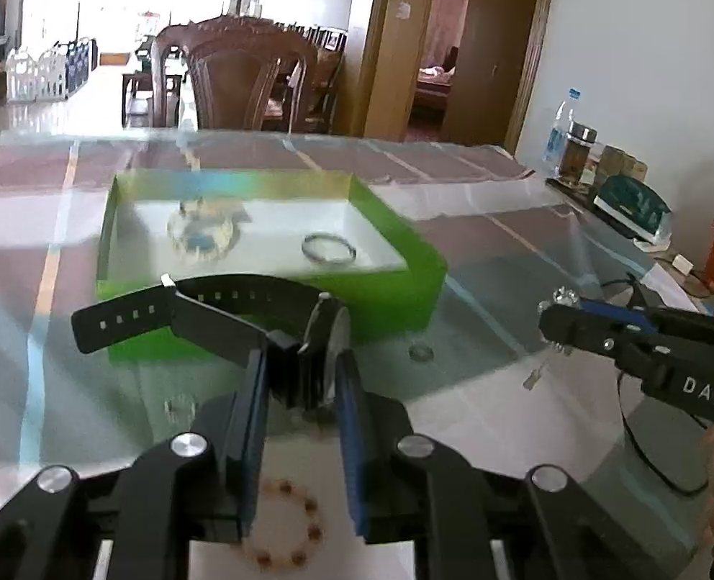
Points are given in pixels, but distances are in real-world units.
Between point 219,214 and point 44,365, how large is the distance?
217 millimetres

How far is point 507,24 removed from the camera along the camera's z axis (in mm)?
2797

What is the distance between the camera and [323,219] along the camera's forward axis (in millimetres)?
519

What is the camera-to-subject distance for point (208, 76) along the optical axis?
997mm

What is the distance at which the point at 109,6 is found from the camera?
4.086 m

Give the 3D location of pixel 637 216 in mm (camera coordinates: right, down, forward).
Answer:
(531, -120, 701)

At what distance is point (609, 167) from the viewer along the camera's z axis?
92.8cm

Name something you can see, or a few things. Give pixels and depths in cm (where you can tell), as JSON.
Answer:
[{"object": "red bead bracelet", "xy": [283, 524]}, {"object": "black watch", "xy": [227, 308]}, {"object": "small ring", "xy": [422, 351]}, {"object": "green box", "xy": [414, 290], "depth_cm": 36.5}]

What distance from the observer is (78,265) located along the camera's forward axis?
369 mm

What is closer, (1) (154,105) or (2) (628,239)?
(2) (628,239)

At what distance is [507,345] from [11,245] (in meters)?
0.525

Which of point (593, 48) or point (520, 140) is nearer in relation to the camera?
point (593, 48)

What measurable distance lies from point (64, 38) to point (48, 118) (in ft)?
6.956

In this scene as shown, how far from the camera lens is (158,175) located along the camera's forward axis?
41.4 centimetres

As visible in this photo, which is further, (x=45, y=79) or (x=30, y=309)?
(x=45, y=79)

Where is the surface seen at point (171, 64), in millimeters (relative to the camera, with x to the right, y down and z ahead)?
(-515, -639, 1057)

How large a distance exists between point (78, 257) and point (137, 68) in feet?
11.819

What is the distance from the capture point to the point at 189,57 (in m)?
0.953
